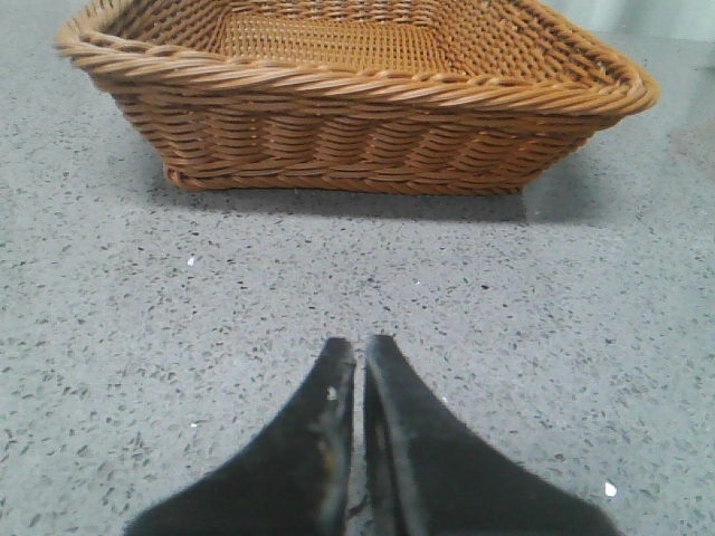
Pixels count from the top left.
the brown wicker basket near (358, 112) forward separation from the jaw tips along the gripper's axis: 11 cm
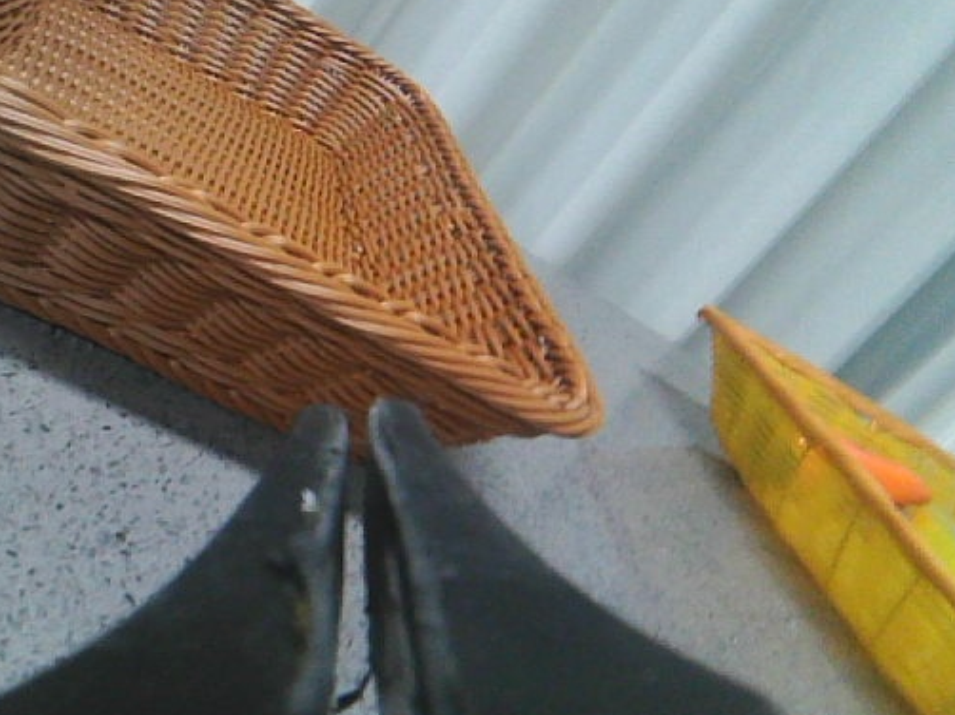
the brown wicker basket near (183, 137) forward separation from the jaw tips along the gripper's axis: 30 cm
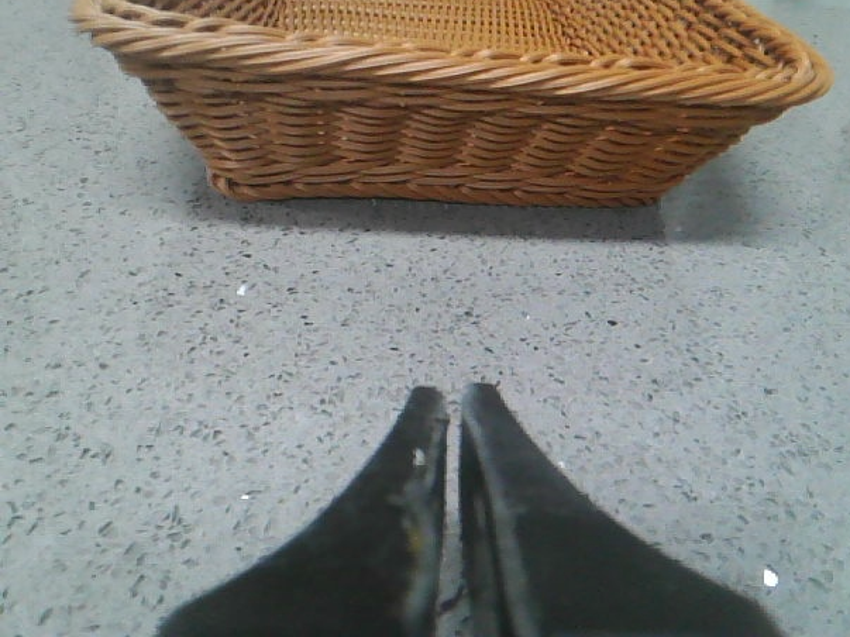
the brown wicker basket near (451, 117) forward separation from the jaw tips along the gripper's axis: 12 cm
